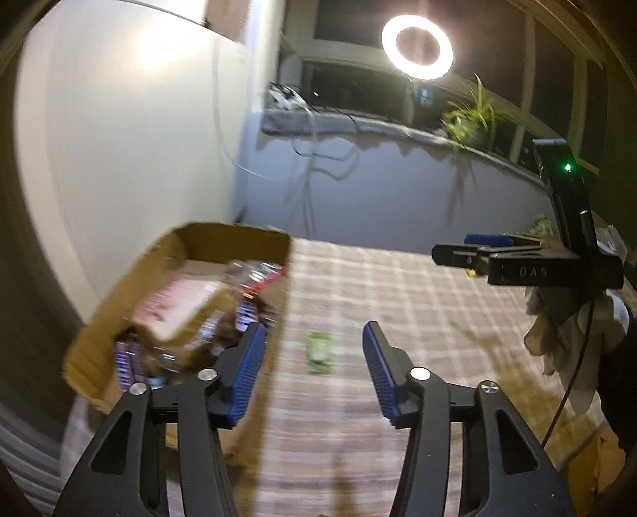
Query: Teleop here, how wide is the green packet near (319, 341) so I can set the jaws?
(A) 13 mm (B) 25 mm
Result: B
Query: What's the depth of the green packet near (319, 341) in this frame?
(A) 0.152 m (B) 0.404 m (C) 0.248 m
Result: C
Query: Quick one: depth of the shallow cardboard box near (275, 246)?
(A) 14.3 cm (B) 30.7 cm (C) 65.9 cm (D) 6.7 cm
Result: B
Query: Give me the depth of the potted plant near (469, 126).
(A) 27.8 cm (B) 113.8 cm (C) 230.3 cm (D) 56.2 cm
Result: D
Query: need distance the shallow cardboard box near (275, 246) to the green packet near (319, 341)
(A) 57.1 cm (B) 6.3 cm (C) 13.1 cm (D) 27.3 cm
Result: C
